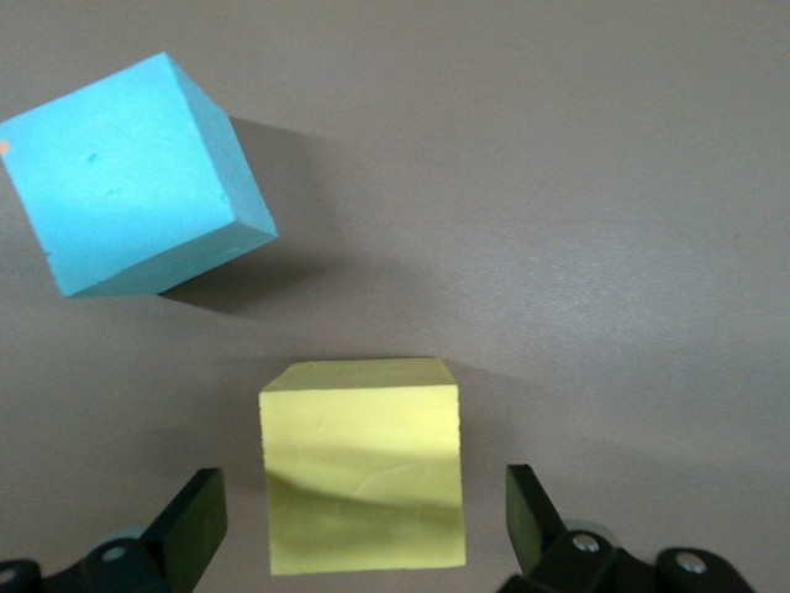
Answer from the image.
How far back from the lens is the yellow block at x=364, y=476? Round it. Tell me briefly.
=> From where the picture was taken, the yellow block at x=364, y=476 is about 15 cm away.
